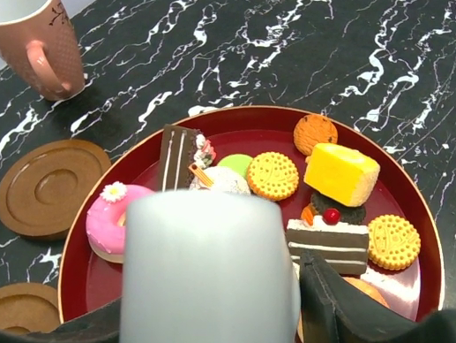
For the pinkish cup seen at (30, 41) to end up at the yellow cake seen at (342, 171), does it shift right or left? Right.
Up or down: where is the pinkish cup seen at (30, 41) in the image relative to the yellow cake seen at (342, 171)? Up.
